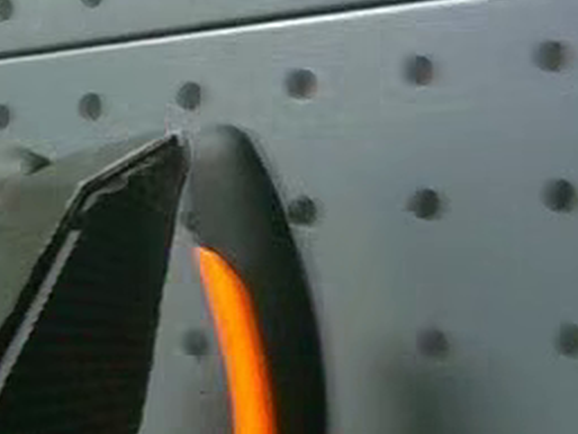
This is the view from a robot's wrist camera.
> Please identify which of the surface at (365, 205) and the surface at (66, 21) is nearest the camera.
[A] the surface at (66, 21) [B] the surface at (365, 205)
B
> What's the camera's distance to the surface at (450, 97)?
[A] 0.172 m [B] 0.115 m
A
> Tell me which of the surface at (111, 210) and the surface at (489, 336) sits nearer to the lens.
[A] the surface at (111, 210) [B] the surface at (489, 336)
A
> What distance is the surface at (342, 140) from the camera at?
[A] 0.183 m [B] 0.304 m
A
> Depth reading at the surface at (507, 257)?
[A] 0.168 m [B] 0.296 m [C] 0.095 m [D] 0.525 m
A
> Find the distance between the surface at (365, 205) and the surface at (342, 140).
0.014 m.
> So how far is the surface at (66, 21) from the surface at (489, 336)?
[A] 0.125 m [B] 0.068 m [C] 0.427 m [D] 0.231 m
A
